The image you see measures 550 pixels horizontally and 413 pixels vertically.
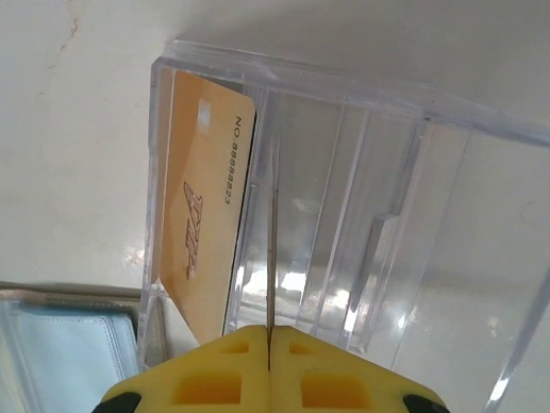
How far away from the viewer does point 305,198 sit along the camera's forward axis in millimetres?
159

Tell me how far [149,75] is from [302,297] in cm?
10.7

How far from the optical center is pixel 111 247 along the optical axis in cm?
18.6

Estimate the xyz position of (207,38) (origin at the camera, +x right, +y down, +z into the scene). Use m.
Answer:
(-0.024, -0.059, 0.146)

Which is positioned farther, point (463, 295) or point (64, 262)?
point (64, 262)

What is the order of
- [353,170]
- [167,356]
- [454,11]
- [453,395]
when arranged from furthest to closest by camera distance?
[167,356]
[453,395]
[353,170]
[454,11]

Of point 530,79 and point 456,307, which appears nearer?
point 530,79

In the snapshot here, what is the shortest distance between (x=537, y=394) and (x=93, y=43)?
0.726ft

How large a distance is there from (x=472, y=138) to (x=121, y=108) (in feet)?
0.424

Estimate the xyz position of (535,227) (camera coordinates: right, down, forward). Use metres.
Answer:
(0.091, 0.007, 0.147)

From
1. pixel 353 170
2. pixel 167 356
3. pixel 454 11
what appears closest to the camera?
pixel 454 11

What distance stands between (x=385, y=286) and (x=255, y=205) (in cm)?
6.0

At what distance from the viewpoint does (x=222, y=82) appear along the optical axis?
0.150 meters

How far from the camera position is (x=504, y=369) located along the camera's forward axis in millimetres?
168

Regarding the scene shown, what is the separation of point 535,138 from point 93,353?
0.203m

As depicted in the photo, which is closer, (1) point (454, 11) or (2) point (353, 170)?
(1) point (454, 11)

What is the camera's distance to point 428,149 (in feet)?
0.474

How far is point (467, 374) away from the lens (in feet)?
0.565

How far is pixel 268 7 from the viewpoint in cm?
13.9

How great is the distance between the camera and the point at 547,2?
0.124 m

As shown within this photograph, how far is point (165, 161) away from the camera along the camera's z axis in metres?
0.166

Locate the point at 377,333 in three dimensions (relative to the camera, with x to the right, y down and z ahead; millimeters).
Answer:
(42, 52, 174)
